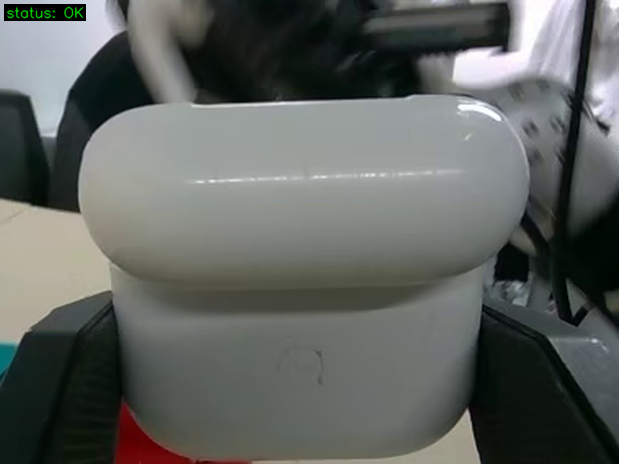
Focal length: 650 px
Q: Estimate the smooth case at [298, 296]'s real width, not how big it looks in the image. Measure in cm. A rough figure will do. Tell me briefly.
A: Around 5cm, I'd say.
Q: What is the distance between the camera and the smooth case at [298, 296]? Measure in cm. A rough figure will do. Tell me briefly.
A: It's roughly 8cm from the lens.
